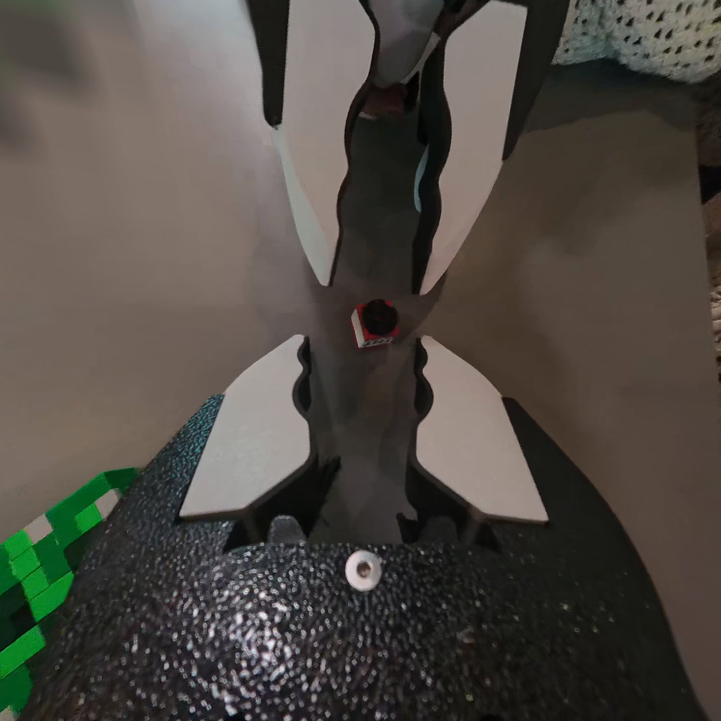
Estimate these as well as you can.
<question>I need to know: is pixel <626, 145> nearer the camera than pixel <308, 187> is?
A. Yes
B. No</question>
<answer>B</answer>
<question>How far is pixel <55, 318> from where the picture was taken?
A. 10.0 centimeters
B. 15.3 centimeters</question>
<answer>B</answer>
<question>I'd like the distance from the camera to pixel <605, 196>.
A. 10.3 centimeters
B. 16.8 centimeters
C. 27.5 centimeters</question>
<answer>B</answer>
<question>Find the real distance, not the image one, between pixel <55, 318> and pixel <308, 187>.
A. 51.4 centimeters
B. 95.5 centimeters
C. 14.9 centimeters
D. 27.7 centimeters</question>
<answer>C</answer>
